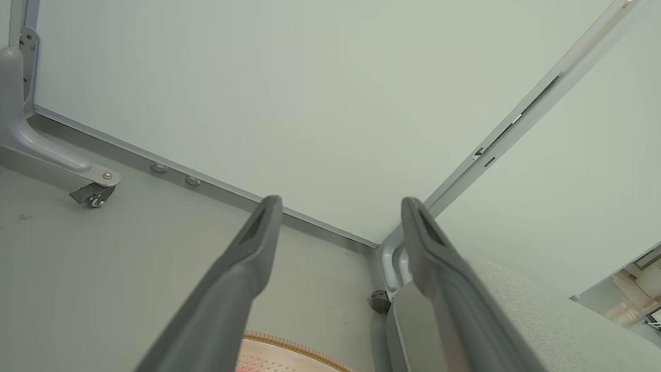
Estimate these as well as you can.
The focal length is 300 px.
Quick one: depth of pixel (386, 345)? Roughly is fine. 0.76 meters.
Ranking pixel (61, 120) and pixel (441, 245) by distance from the camera, which comes out farther? Pixel (61, 120).
ok so pixel (471, 242) and pixel (533, 303), which one is further away from the camera in this shot Pixel (471, 242).
What's the camera depth reading for pixel (243, 86)? Roughly is fine. 0.63 meters.
Distance of pixel (536, 325) from the lens? Roughly is fine. 0.52 meters.
What's the length of the vector from pixel (441, 245) to pixel (471, 242)? Roughly is fine. 1.00 meters.
Please give distance of pixel (243, 86) from pixel (533, 303). Roughly is fine. 0.73 meters.
